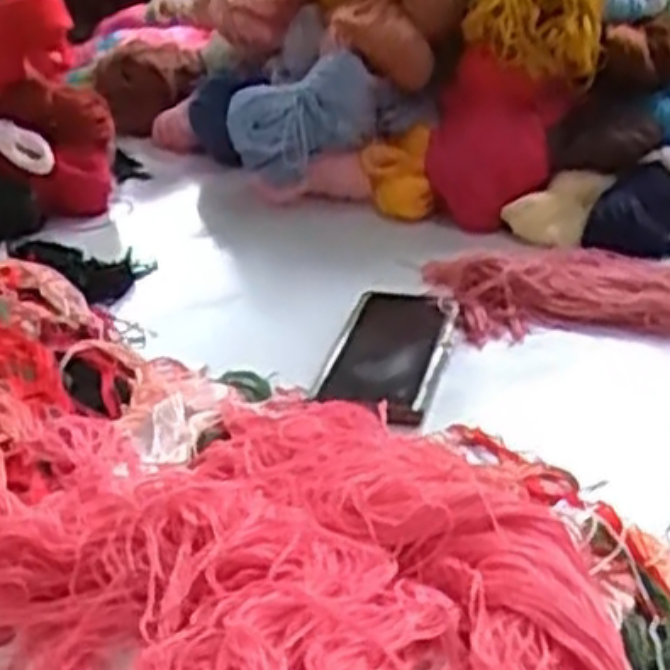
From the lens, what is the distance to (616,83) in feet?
3.223

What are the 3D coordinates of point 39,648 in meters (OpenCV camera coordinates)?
(-0.120, 0.127, 0.456)

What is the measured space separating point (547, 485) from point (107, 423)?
0.820 feet

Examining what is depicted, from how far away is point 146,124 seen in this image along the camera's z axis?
123.8 cm

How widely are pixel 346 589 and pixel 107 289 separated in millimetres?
496

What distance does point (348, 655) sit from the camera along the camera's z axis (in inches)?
15.71

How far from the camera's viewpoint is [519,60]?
94.7 cm

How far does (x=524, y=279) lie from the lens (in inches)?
32.38

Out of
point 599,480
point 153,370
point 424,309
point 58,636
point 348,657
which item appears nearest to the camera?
point 348,657

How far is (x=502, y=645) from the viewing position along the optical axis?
40.3 cm

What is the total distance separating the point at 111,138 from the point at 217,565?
0.701 m

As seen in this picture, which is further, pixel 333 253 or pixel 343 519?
pixel 333 253

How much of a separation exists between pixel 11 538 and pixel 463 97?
2.014 ft

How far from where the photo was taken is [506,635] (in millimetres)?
405

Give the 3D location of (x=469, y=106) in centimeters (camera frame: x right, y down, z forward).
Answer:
(11.4, -19.4, 96.2)

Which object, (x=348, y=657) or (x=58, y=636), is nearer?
(x=348, y=657)

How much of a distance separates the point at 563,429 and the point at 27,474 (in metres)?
0.314

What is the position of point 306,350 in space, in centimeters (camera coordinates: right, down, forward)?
(-2.4, 1.3, 92.4)

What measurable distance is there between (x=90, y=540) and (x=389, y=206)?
56.0 cm

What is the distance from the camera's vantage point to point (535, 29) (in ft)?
3.111

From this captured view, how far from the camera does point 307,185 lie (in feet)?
3.287

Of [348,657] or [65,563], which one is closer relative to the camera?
[348,657]

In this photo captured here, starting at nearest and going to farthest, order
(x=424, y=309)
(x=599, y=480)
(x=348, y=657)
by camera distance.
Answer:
(x=348, y=657)
(x=599, y=480)
(x=424, y=309)
